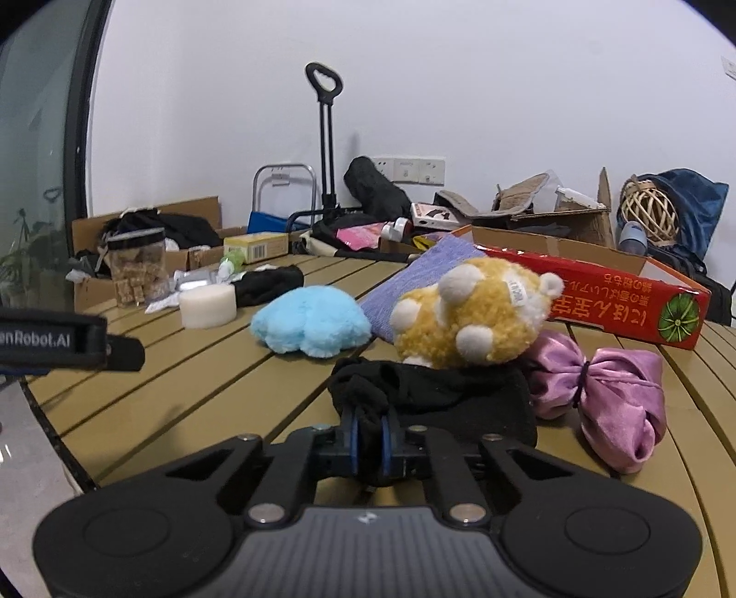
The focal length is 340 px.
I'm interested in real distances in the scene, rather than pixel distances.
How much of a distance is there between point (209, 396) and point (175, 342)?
0.347 ft

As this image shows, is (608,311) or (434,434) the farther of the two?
(608,311)

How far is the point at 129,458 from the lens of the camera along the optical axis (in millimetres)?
140

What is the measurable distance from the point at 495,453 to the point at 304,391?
155mm

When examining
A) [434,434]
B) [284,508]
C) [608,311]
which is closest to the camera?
[284,508]

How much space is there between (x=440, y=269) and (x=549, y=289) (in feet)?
0.499

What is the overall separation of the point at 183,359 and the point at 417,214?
620 mm

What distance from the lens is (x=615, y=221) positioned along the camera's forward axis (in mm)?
825

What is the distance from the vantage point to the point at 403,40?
2.867 ft

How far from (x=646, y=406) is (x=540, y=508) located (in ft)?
0.412

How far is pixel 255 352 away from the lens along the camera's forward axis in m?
0.263

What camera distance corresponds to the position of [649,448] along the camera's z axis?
11.6 cm

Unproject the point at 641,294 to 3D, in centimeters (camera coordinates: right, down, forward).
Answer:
(28.4, -3.9, 27.3)

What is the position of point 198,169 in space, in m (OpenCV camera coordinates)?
(-0.817, -0.777, 1.353)

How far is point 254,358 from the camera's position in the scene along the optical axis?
0.834 ft

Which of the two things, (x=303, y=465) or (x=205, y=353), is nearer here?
(x=303, y=465)

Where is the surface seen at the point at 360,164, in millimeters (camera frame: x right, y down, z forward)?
(-32, -557, 1043)

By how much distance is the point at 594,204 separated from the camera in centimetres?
59.2

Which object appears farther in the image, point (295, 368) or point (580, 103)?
point (580, 103)

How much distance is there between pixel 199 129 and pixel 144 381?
159.5cm

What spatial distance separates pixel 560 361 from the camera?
166mm

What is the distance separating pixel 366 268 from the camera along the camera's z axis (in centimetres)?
54.5

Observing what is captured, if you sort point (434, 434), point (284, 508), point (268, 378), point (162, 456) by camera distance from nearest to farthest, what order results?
point (284, 508)
point (434, 434)
point (162, 456)
point (268, 378)
